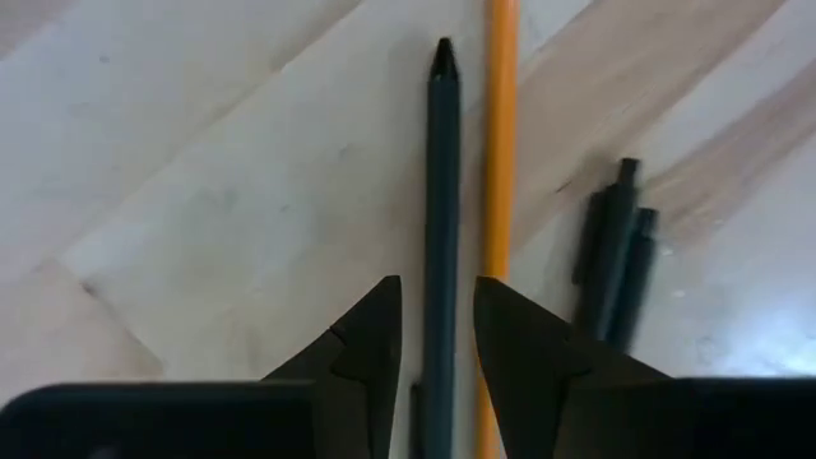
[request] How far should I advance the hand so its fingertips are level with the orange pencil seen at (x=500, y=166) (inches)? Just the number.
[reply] 1.0
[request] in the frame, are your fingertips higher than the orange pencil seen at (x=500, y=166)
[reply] no
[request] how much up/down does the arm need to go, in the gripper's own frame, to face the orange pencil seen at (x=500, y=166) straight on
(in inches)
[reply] 1.2 up
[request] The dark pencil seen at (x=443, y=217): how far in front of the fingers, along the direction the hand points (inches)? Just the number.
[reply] 0.7
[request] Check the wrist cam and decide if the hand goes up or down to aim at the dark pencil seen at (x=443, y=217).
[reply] up
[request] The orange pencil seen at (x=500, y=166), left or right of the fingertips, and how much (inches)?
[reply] 0.7 to the right
